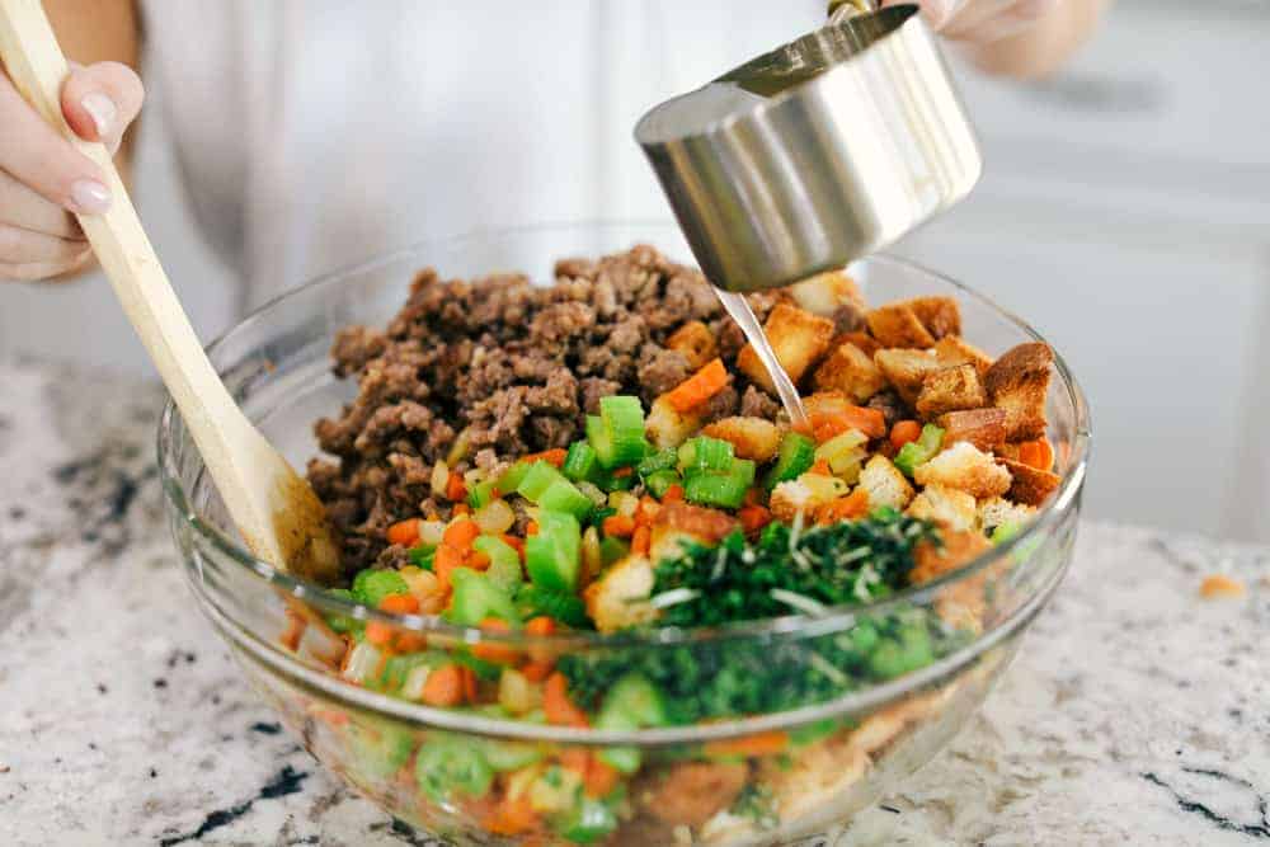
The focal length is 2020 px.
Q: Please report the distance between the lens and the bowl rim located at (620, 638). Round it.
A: Roughly 19 inches.
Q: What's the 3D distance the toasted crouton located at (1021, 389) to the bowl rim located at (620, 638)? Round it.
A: Roughly 7 inches.
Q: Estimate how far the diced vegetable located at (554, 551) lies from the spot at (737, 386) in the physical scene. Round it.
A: Roughly 5 inches.
